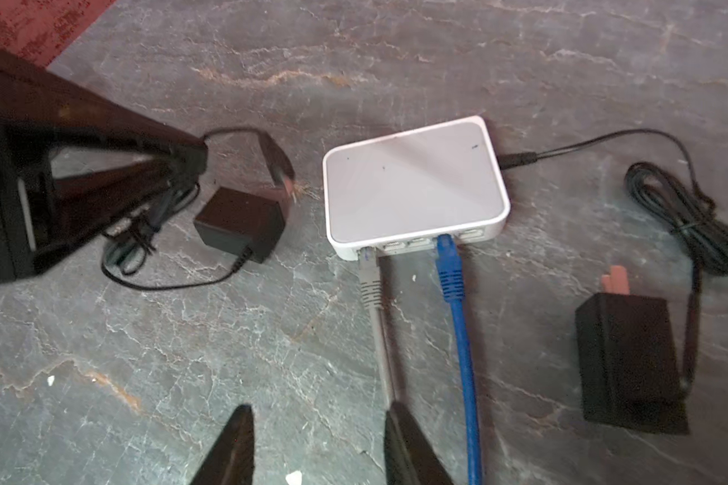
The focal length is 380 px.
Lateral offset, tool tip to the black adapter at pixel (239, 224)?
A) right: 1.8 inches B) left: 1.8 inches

B)

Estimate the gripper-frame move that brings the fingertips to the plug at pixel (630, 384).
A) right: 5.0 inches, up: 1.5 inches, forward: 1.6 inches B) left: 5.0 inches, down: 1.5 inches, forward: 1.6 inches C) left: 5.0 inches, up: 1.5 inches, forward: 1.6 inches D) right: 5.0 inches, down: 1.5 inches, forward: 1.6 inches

D)

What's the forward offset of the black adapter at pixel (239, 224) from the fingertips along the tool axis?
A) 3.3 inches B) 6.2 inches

B)

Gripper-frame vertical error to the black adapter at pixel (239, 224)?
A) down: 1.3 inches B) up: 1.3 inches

A)

